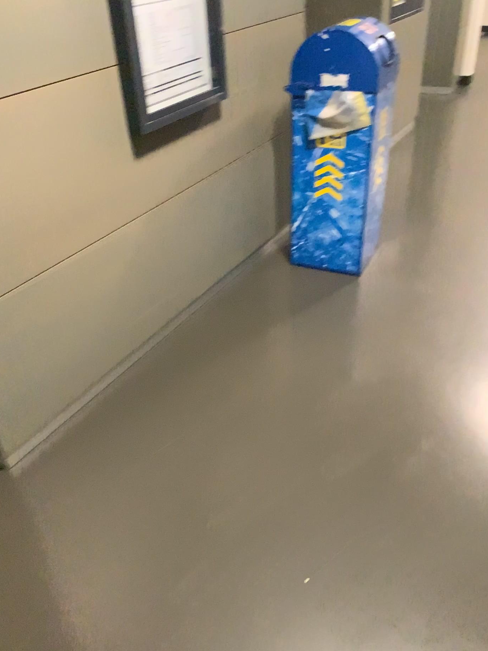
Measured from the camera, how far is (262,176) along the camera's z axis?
9.28ft

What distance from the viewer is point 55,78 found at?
159 centimetres

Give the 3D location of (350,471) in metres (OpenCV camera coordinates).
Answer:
(0.33, 0.46, 1.78)

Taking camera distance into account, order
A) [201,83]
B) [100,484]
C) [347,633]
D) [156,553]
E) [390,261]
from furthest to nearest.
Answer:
[390,261] > [201,83] > [100,484] > [156,553] > [347,633]

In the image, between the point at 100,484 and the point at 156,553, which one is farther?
the point at 100,484

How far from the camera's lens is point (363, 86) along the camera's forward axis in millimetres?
2312

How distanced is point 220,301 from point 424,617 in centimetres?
160

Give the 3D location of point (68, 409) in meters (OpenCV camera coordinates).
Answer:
(-0.62, 0.30, 2.01)

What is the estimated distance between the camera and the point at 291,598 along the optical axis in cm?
145

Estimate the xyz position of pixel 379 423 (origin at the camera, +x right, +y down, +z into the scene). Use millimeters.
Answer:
(465, 336, 1945)

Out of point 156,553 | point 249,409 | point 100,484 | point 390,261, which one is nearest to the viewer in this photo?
point 156,553

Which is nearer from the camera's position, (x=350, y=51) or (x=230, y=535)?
(x=230, y=535)

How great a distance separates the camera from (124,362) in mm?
2234

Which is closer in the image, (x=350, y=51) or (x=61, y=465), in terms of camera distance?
(x=61, y=465)

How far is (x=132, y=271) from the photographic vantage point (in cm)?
213

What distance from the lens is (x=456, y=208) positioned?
3402 millimetres

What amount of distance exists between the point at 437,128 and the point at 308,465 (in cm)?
390

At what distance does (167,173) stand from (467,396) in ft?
4.52

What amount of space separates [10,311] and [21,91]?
2.04ft

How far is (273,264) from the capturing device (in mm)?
2928

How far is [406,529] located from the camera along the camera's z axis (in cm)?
160

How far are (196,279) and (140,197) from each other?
0.59 m

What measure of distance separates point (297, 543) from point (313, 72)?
1.82 metres
